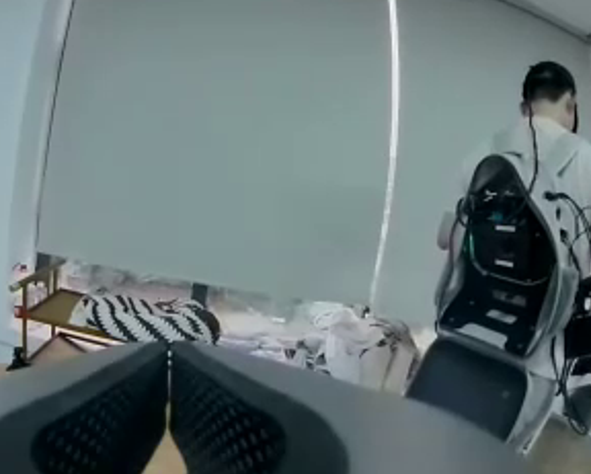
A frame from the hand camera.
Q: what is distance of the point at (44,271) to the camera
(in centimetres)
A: Maybe 93.9cm.
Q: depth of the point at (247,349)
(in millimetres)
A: 1458mm.
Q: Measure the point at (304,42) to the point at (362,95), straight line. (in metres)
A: I get 0.367m.
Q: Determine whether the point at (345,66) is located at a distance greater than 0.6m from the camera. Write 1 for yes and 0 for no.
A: 1
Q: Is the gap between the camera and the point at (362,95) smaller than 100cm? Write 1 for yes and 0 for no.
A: 0
